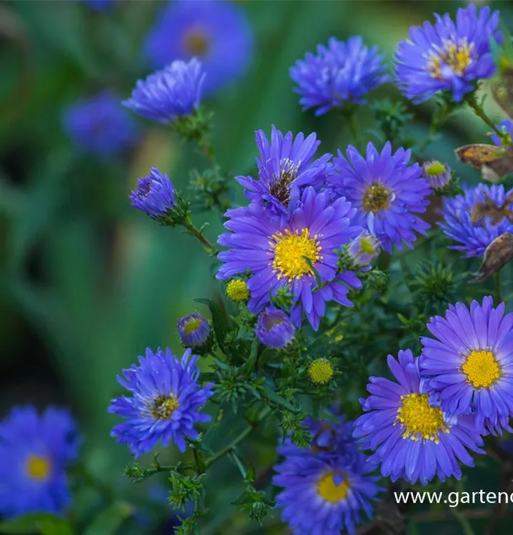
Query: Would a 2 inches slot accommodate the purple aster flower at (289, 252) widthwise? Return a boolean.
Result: true
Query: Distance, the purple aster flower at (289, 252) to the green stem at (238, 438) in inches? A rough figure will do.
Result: roughly 2 inches
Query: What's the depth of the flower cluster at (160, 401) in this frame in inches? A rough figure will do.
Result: Looks like 11 inches.
